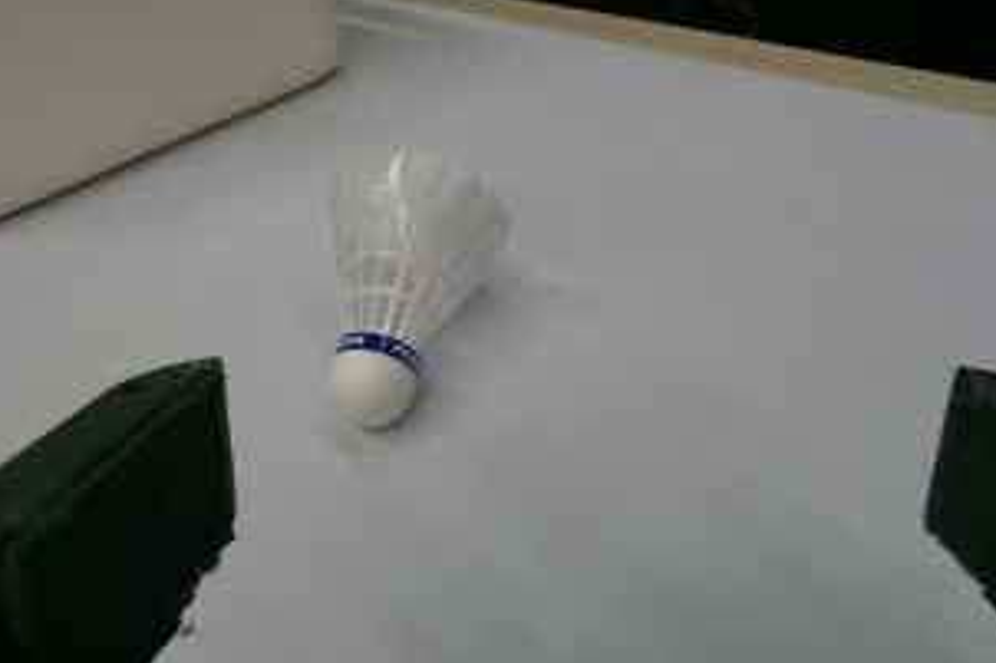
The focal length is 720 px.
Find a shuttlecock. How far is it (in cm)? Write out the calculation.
Pixel: (417, 222)
Edge pixels: (418, 156), (418, 384)
Span in pixels = 384 - 156 = 228 px
Real span ~ 7.0 cm
Depth = focal length * real span / span in pixels = 720 * 7.0 / 228 = 22.1 cm
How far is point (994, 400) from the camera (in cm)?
7.3
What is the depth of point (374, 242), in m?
0.22
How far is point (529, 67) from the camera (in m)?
0.41
